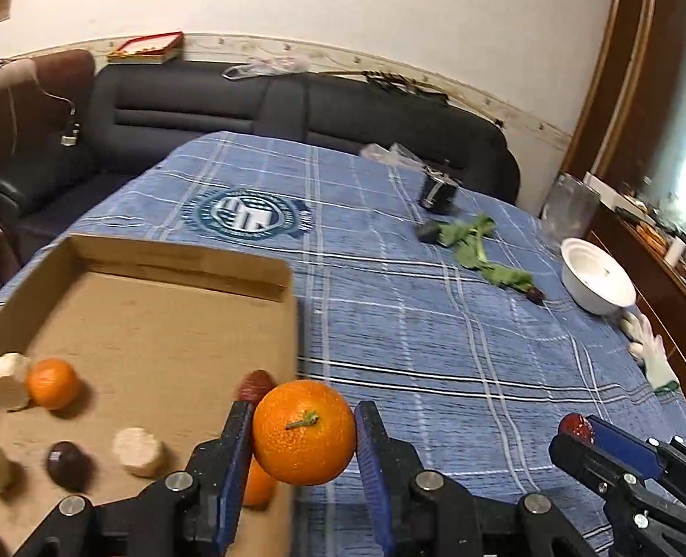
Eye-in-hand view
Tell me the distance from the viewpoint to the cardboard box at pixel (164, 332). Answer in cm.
It's 24.1 centimetres away.
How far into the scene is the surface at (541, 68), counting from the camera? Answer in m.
It's 1.293 metres away.
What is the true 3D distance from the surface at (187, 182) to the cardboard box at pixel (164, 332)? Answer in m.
Approximately 0.279 metres.
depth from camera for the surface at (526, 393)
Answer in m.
It's about 0.294 metres away.
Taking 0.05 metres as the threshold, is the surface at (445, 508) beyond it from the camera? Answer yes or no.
yes
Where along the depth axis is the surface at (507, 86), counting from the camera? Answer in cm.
136.2 centimetres, roughly.
